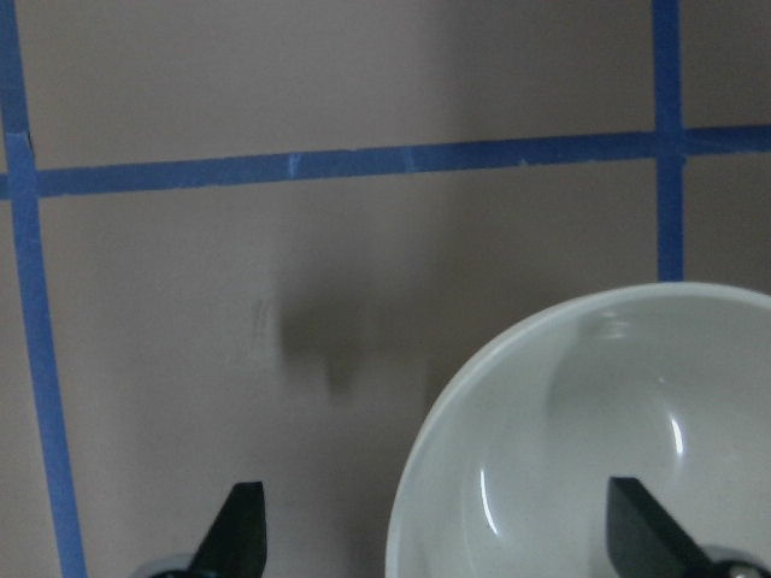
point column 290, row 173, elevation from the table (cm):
0.0
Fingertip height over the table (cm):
5.3
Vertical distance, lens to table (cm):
20.5
